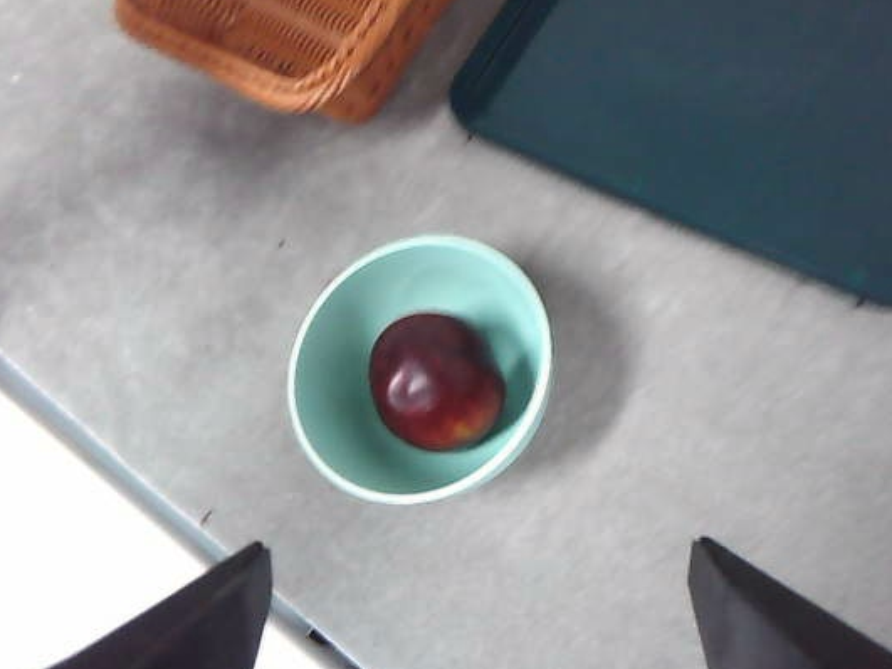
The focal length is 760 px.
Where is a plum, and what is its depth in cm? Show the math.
Pixel: (435, 380)
Opposite edges: (401, 318), (465, 445)
Size in pixels = √((465 - 401)² + (445 - 318)²) = 142 px
Physical size ≈ 6.2 cm
Depth = focal length · physical size / size in pixels = 760 · 6.2 / 142 = 33.2 cm
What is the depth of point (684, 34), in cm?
39.0
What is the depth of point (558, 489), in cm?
34.4
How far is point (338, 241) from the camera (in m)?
0.426
